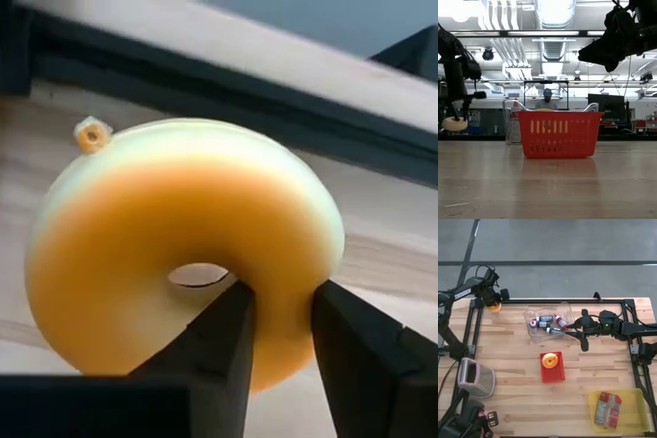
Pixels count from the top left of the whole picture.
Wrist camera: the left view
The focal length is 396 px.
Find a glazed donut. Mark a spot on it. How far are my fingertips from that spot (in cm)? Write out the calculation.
Where the fingertips would meet: at (284, 291), depth ≈ 11.0 cm
Glazed donut: at (184, 248), depth ≈ 9.5 cm
Forward = object depth − fingertip depth = 9.5 − 11.0 = -1.5 cm
Right of the fingertips ≈ -2.5 cm
Down from the fingertips ≈ -1.3 cm
Distance = √(forward² + right² + down²) = √((-1.5)² + (-2.5)² + (-1.3)²) = 3.2 cm
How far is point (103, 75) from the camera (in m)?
0.13
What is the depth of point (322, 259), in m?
0.10
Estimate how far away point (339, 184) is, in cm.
16.7
